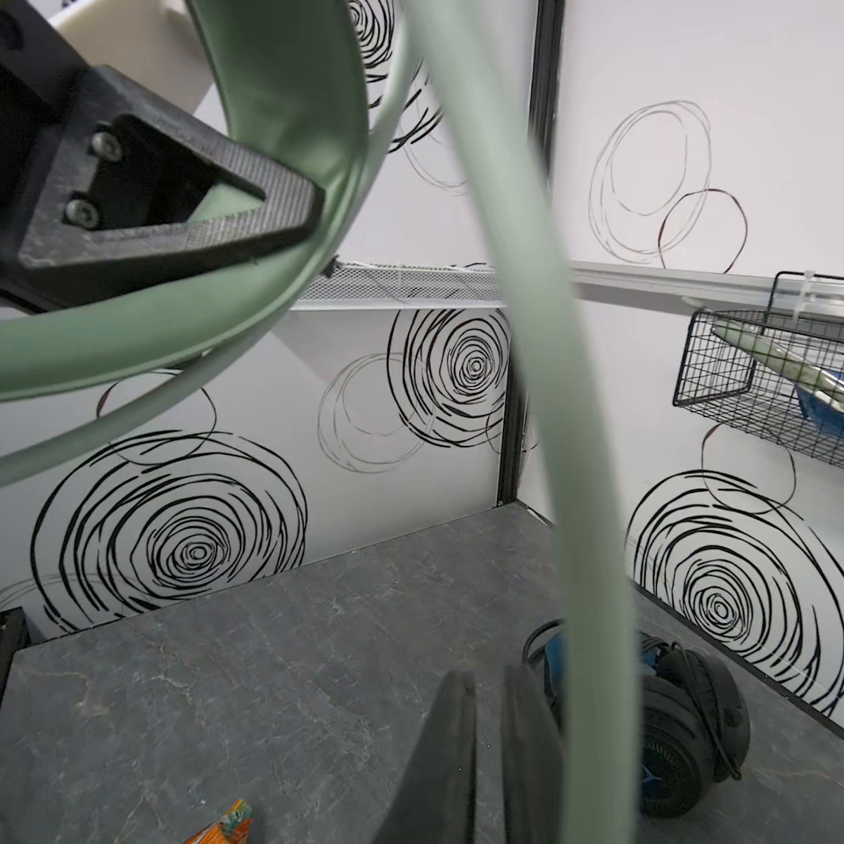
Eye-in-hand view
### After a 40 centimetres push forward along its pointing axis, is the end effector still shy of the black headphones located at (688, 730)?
nope

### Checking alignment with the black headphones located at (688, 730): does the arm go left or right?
Right, I think.

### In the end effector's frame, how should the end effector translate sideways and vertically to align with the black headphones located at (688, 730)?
It's 16.8 centimetres right and 29.7 centimetres down in the gripper's frame.

